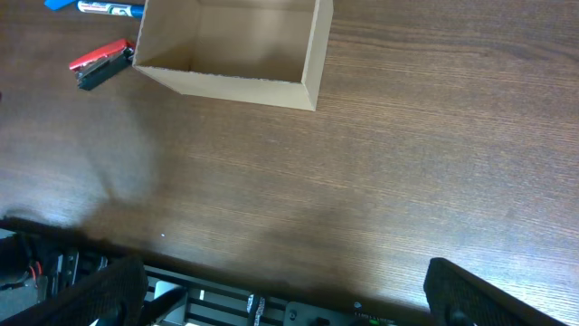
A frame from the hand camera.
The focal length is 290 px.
Along the approach direction, how far must the gripper still advance to reach the box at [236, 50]?
a: 0.508 metres b: 0.359 metres
b
Exercise: find the lateral displacement from the fingertips to the box.
a: right by 0.072 metres b: left by 0.072 metres
b
In image space from the wrist cam, does the gripper go up or down toward the box?
a: down b: up
b
